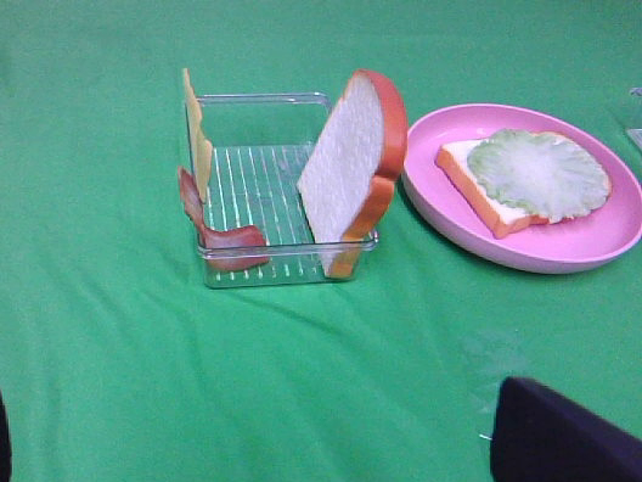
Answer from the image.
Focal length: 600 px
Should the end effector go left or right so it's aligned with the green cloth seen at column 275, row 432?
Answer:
right
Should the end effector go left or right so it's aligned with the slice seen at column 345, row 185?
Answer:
right
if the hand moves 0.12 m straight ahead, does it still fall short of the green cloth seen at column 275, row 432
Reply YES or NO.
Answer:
YES.
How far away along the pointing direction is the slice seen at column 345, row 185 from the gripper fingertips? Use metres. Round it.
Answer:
0.33
